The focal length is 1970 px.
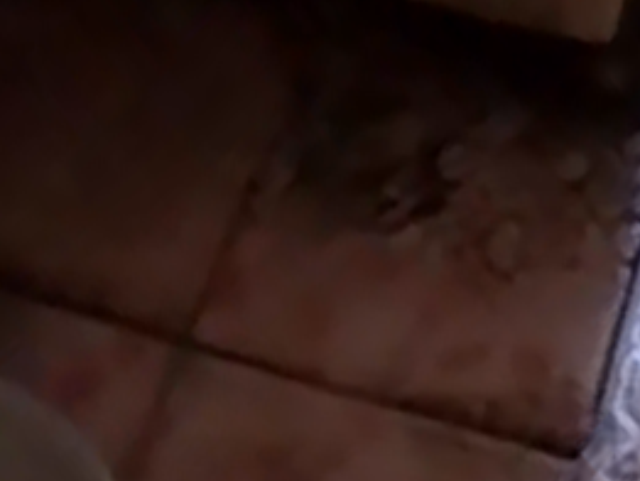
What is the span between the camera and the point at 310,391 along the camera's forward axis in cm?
138.3

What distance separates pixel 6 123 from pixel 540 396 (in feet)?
1.543

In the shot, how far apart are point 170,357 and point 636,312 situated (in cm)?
33.7

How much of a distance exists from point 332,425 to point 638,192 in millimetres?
291

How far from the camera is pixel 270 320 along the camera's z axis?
1.439m

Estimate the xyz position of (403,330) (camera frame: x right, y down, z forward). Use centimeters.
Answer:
(6.1, 6.6, 143.7)

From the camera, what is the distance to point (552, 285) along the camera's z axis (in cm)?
142.0

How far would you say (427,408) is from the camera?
139.0cm

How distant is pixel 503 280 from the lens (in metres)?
1.428

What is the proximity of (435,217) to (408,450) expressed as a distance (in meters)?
0.182

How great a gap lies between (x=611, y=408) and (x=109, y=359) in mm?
362

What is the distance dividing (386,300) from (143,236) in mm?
187

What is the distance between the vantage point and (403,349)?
4.705 ft

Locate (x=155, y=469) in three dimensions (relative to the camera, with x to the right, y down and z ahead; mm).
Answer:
(-114, 160, 1374)

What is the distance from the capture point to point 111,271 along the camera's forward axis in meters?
1.457

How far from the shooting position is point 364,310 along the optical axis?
56.60 inches

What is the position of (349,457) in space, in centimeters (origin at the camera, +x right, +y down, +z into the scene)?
(2.0, 15.0, 135.9)

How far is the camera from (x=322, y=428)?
4.489ft
